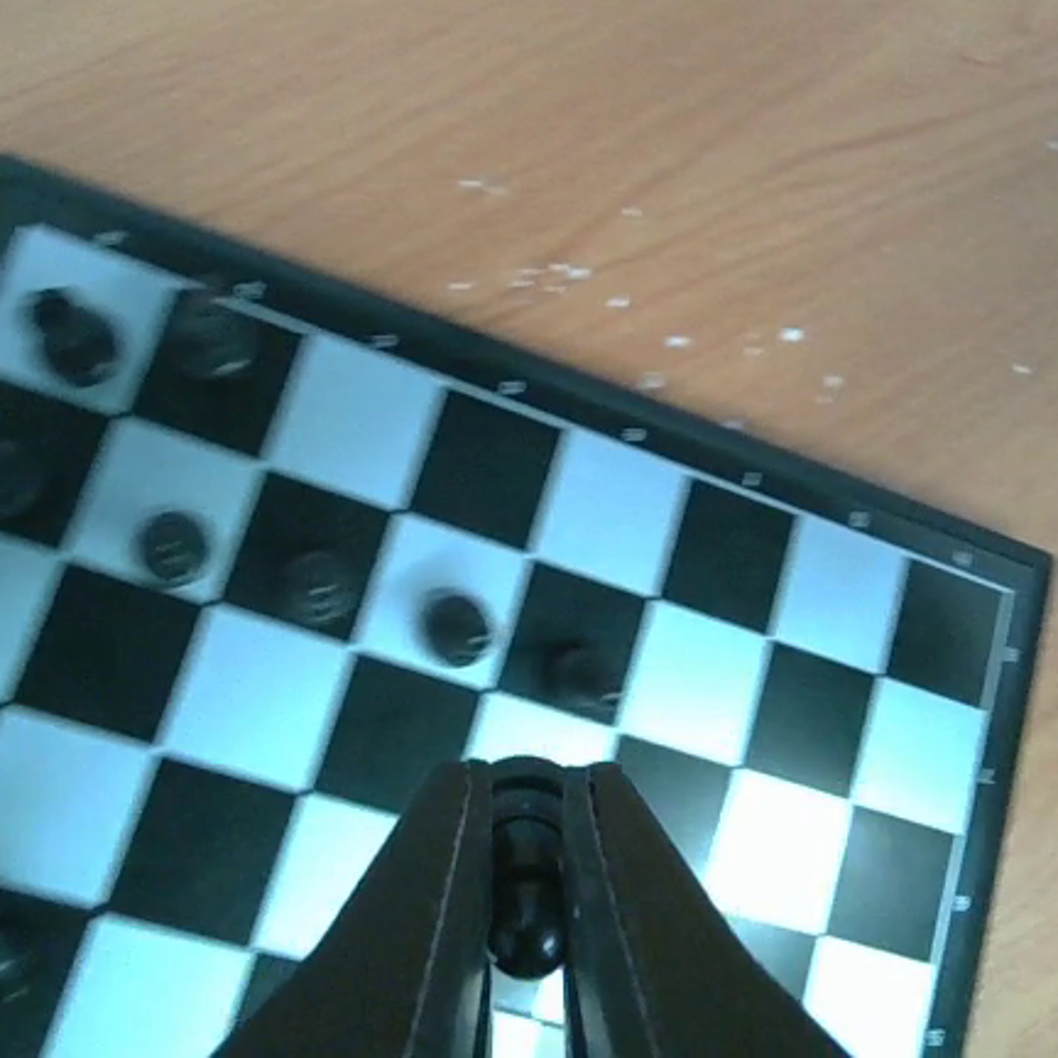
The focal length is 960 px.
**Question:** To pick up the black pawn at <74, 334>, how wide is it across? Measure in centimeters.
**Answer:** 1.4

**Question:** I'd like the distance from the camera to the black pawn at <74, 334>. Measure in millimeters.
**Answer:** 200

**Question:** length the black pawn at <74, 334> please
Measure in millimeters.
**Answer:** 21

